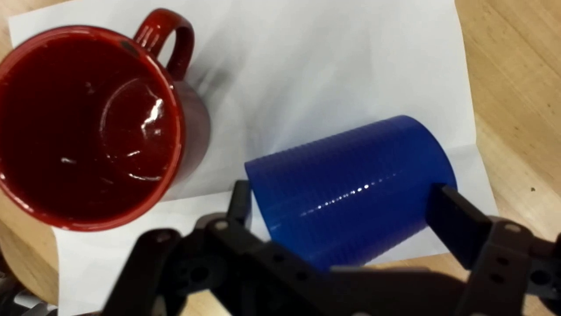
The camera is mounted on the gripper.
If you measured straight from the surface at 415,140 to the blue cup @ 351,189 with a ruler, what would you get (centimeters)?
It comes to 4.6 centimeters.
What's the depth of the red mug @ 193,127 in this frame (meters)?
About 0.165 meters from the camera.
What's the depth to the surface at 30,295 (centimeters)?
Looks like 24.4 centimeters.
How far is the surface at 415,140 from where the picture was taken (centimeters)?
It's roughly 16.3 centimeters from the lens.
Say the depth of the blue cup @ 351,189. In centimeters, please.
14.7 centimeters, roughly.
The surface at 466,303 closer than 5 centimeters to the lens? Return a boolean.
False
